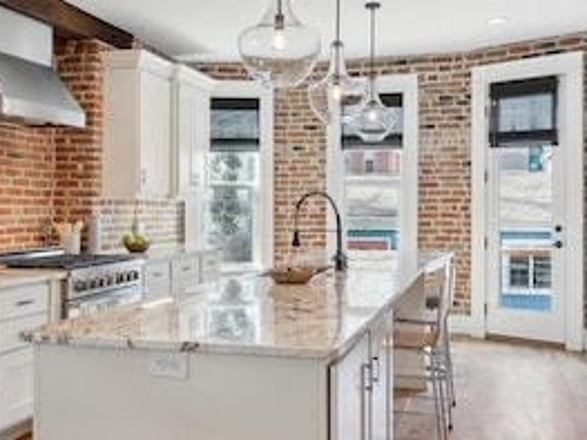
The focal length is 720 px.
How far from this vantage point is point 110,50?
5.48 meters

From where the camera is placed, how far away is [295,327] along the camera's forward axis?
7.08 feet

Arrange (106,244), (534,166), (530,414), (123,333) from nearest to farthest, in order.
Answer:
(123,333)
(530,414)
(106,244)
(534,166)

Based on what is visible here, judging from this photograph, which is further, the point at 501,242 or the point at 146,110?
the point at 501,242

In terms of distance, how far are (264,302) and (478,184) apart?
14.8ft

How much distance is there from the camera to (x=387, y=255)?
496 centimetres

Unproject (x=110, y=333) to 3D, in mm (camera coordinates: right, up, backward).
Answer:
(-517, -318, -2032)

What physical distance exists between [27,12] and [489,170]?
4229mm

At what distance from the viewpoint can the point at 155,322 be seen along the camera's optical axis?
7.31 feet

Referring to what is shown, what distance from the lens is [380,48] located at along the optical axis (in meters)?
6.63

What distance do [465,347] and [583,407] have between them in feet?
6.35

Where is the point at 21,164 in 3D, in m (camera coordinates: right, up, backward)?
(-1.89, 0.39, -4.93)

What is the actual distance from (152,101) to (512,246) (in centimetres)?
349

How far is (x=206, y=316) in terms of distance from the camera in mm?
2356

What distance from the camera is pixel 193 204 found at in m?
6.91

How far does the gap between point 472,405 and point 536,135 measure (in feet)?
9.42

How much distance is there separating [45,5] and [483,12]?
3.17 meters

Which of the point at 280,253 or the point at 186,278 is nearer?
the point at 186,278

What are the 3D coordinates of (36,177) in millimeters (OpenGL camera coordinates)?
(-1859, 311, -5154)

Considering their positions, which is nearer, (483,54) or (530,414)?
(530,414)

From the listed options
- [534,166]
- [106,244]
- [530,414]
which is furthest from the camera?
[534,166]

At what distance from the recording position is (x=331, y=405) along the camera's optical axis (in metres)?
1.93

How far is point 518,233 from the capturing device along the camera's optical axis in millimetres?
6651
